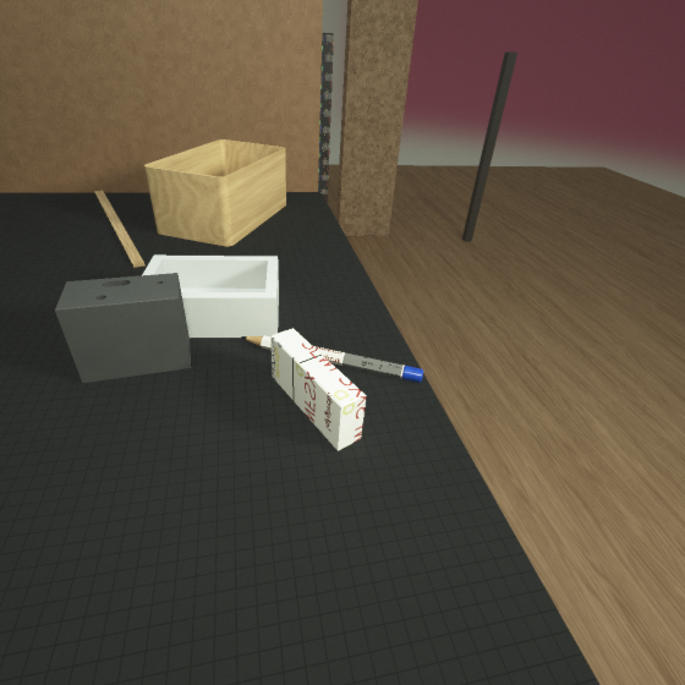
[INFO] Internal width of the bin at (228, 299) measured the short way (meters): 0.06 m
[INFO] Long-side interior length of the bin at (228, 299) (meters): 0.09 m
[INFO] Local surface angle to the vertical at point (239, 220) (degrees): 0°
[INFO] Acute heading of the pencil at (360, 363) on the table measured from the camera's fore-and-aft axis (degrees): 77°
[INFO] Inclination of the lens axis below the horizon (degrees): 35°
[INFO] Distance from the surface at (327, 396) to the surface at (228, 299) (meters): 0.13 m
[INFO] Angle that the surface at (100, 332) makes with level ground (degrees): 90°
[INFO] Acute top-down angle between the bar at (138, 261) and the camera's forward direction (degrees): 35°
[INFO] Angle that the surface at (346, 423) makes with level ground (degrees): 90°
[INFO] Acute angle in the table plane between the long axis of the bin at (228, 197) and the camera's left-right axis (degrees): 74°
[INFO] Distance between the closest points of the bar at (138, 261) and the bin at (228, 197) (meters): 0.03 m
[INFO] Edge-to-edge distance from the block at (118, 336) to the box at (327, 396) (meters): 0.06 m
